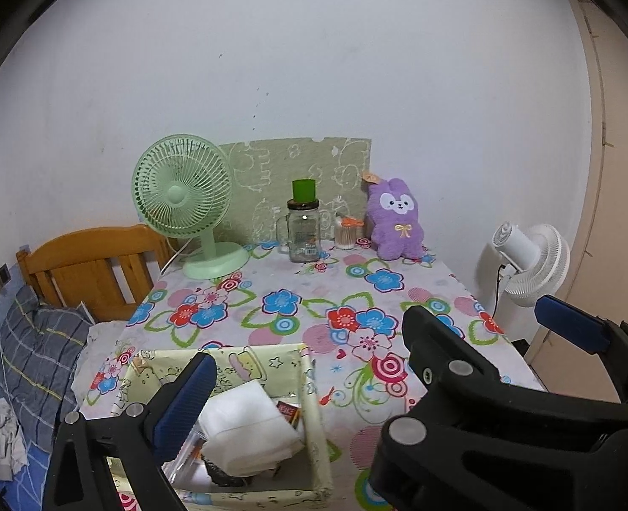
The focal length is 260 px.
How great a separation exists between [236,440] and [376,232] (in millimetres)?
554

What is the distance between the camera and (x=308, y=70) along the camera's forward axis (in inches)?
21.39

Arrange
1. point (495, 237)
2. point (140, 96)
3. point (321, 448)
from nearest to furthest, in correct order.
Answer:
point (321, 448) < point (140, 96) < point (495, 237)

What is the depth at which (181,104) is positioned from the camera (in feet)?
1.790

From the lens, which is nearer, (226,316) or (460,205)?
(226,316)

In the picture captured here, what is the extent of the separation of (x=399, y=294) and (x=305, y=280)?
0.637ft

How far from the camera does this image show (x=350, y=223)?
62.3cm

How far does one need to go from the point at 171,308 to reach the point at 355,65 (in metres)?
0.722

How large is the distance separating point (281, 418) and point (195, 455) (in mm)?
125

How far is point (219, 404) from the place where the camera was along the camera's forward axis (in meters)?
0.197

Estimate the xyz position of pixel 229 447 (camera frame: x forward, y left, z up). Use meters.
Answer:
(0.154, 0.068, -0.146)

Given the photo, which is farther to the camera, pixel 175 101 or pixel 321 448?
pixel 175 101

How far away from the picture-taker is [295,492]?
4.57 inches

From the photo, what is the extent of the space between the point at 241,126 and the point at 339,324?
0.536 meters

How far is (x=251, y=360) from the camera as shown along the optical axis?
9.50 inches

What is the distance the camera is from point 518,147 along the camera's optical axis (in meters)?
0.634

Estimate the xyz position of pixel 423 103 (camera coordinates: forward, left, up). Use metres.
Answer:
(0.589, -0.296, 0.431)

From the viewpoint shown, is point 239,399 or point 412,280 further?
point 412,280

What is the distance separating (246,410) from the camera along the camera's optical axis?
19.3 centimetres

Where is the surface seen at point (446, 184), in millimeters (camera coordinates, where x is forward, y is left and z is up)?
(695, -395, 222)

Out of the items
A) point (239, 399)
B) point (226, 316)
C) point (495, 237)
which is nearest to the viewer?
point (239, 399)

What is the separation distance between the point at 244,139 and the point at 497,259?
3.122ft

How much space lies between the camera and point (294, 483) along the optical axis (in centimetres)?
18.2
